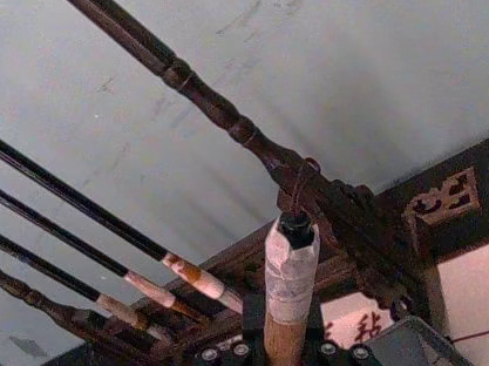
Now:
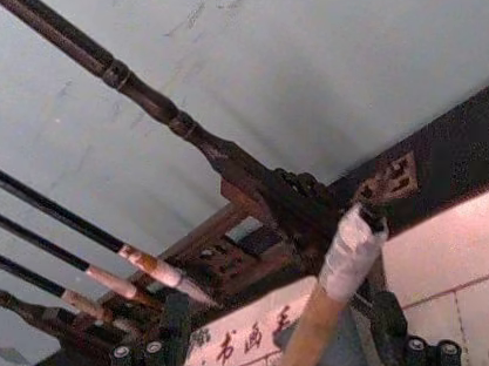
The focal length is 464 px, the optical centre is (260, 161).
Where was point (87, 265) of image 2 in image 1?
[126, 271]
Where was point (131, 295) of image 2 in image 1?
[170, 303]
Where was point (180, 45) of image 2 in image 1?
[230, 43]
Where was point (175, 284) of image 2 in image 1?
[217, 296]
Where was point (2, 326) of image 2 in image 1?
[24, 318]
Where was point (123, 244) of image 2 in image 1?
[166, 252]
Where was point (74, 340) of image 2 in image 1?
[103, 344]
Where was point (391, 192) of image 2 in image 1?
[448, 209]
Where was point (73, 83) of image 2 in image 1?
[115, 79]
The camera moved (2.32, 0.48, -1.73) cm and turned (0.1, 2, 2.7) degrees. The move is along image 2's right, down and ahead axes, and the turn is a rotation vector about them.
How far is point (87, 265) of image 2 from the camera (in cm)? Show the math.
Match in image 1: (126, 271)
Lens distortion: small
With the camera's turn undone = (126, 271) rotated by (-0.1, -2, -2.7) degrees = (114, 280)
Disparity in x = 114 - 87 = 27 px
Pixels from centre = 114 - 260 = -146 px
Depth = (focal length * move right - pixels from centre * move ahead) / disparity = (464 * 2.32 - (-146) * (-1.73)) / 27 = (1076.48 - 252.58) / 27 = 823.9 / 27 = 30.5 cm
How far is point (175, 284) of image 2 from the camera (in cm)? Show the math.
Match in image 1: (217, 296)
Lens distortion: small
With the camera's turn undone = (217, 296) rotated by (-0.1, -2, -2.7) degrees = (207, 300)
Disparity in x = 207 - 175 = 32 px
Pixels from centre = 207 - 260 = -53 px
Depth = (focal length * move right - pixels from centre * move ahead) / disparity = (464 * 2.32 - (-53) * (-1.73)) / 32 = (1076.48 - 91.69) / 32 = 984.79 / 32 = 30.8 cm
